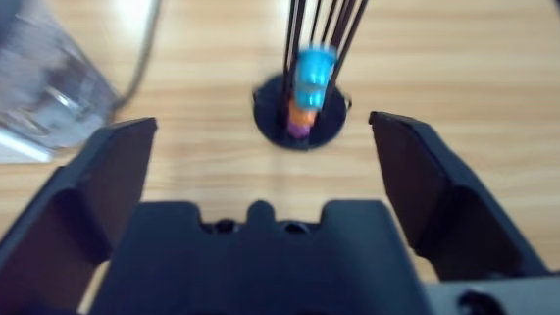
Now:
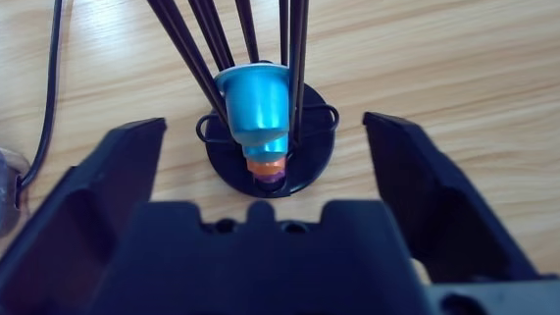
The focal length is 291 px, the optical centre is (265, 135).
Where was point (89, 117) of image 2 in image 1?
[171, 72]
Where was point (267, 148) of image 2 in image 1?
[311, 99]
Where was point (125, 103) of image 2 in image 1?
[199, 68]
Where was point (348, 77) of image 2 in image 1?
[363, 82]
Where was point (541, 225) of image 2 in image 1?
hidden
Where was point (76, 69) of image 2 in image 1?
[166, 37]
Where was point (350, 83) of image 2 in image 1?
[364, 87]
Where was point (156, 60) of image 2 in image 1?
[226, 43]
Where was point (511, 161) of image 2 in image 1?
[466, 161]
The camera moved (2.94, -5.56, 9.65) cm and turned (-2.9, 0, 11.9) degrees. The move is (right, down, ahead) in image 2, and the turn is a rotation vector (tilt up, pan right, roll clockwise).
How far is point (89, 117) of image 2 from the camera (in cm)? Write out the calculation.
Same point in image 1: (171, 72)
Lens distortion: small
Corrected for the turn = (171, 72) rotated by (2.9, 0, -11.9) degrees = (157, 78)
Shift in x = 157 − 89 = 68 px
Pixels from centre = 157 − 265 = -108 px
Depth = (focal length × move right − pixels from centre × move ahead) ÷ shift = (291 × 2.94 − (-108) × 9.65) ÷ 68 = (855.54 − (-1042.2)) ÷ 68 = 1897.74 ÷ 68 = 27.9 cm
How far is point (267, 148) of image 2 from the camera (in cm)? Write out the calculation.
Same point in image 1: (311, 99)
Lens distortion: small
Corrected for the turn = (311, 99) rotated by (2.9, 0, -11.9) degrees = (301, 75)
Shift in y = 75 − 148 = -73 px
Pixels from centre = 75 − 135 = -60 px
Depth = (focal length × move down − pixels from centre × move ahead) ÷ shift = (291 × (-5.56) − (-60) × 9.65) ÷ (-73) = (-1617.96 − (-579)) ÷ (-73) = -1038.96 ÷ (-73) = 14.2 cm
